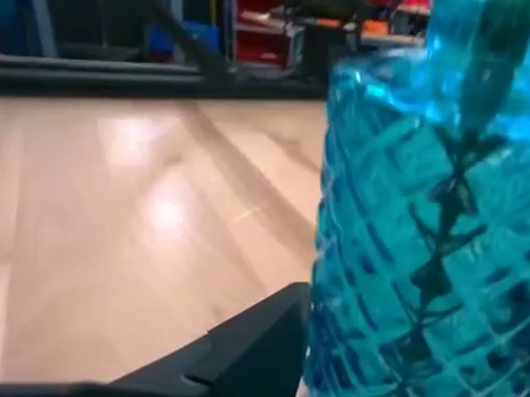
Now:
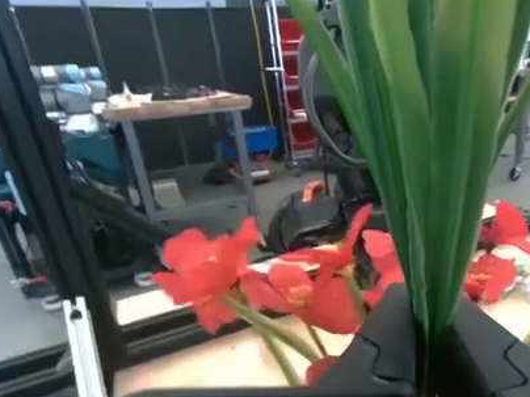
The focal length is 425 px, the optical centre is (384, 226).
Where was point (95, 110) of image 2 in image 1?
out of view
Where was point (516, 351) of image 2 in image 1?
on the gripper
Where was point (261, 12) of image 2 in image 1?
out of view
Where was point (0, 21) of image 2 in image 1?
out of view
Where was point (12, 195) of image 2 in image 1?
out of view
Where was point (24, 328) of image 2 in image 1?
out of view
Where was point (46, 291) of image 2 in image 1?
out of view
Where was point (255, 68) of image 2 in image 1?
out of view
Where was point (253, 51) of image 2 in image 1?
out of view
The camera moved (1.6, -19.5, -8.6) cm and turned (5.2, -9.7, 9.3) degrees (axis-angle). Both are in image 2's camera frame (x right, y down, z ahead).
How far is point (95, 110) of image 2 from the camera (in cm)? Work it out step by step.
Match in image 1: out of view, so can't triangulate
Depth by eye ≈ 216.4 cm
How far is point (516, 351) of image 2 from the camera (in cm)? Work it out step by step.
Match in image 1: it moves with the camera, so can't triangulate
Depth by eye ≈ 6.9 cm
